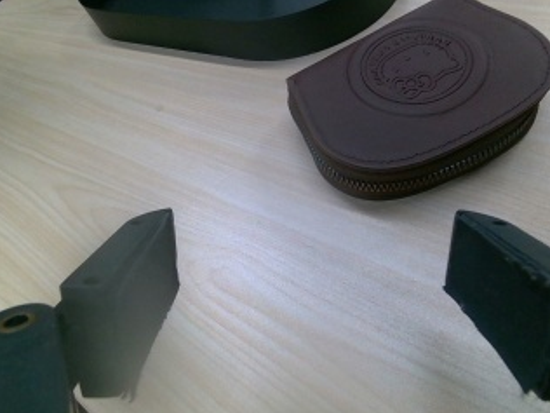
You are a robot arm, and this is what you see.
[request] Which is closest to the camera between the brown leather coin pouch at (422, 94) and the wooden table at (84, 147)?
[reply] the brown leather coin pouch
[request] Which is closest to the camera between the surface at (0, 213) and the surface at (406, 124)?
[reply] the surface at (406, 124)
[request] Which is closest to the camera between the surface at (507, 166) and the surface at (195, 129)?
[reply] the surface at (507, 166)
